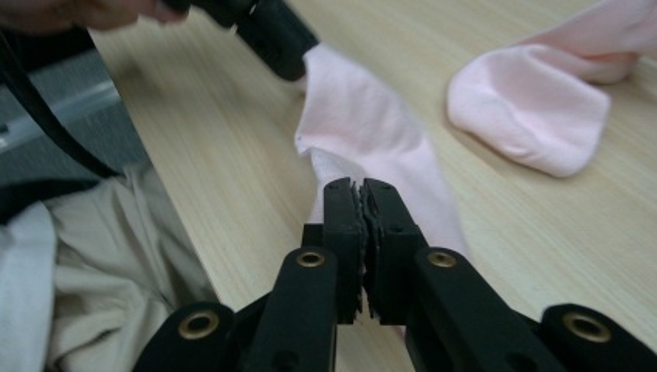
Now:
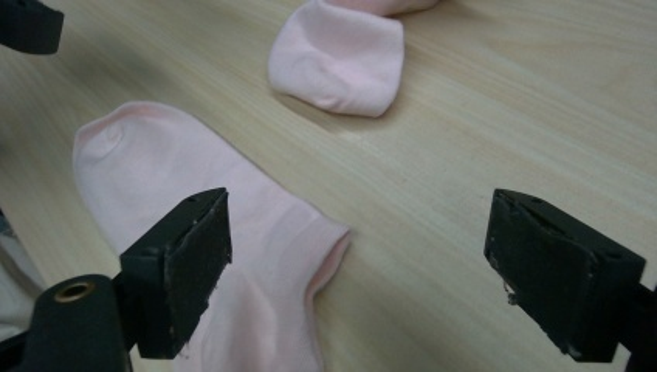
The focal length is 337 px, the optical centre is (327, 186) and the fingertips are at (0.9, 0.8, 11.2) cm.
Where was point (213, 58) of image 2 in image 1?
[379, 72]
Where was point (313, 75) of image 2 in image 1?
[506, 121]
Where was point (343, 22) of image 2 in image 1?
[544, 78]
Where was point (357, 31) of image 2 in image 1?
[556, 90]
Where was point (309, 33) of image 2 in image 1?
[495, 77]
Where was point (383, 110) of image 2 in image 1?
[570, 173]
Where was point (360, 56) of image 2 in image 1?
[547, 114]
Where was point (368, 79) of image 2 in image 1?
[554, 138]
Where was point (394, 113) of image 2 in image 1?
[573, 178]
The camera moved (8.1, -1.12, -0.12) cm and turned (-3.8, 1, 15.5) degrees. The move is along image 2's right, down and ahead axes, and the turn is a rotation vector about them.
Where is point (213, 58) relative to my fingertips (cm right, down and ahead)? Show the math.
In image 1: (379, 72)
Lens distortion: small
Without the rotation = (379, 72) rotated by (3.8, -1, -15.5) degrees = (338, 38)
Shift in x = 338 - 213 = 125 px
Pixels from centre = 338 - 327 = 11 px
Depth = (focal length * move right - pixels from centre * move ahead) / shift = (337 * 8.1 - 11 * (-0.12)) / 125 = (2729.7 - (-1.32)) / 125 = 2731.02 / 125 = 21.8 cm
Right of the camera = (x - centre x) * depth / focal length = (213 - 327) * 21.8 / 337 = -7.4 cm
Down from the camera = (y - centre y) * depth / focal length = (58 - 186) * 21.8 / 337 = -8.3 cm
From the fingertips = (right, down, depth) - fingertips = (-7.4, -8.3, 21.8) - (0.9, 0.8, 11.2) = (-8.3, -9.1, 10.6) cm
Would closing now pinch that exact spot? no
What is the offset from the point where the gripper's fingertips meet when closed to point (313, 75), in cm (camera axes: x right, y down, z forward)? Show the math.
In image 1: (506, 121)
Lens distortion: small
Without the rotation = (506, 121) rotated by (3.8, -1, -15.5) degrees = (475, 53)
Shift in x = 475 - 313 = 162 px
Pixels from centre = 475 - 327 = 148 px
Depth = (focal length * move right - pixels from centre * move ahead) / shift = (337 * 8.1 - 148 * (-0.12)) / 162 = (2729.7 - (-17.76)) / 162 = 2747.46 / 162 = 17.0 cm
Right of the camera = (x - centre x) * depth / focal length = (313 - 327) * 17.0 / 337 = -0.7 cm
Down from the camera = (y - centre y) * depth / focal length = (75 - 186) * 17.0 / 337 = -5.6 cm
From the fingertips = (right, down, depth) - fingertips = (-0.7, -5.6, 17.0) - (0.9, 0.8, 11.2) = (-1.6, -6.4, 5.8) cm
Would closing now pinch that exact spot? no
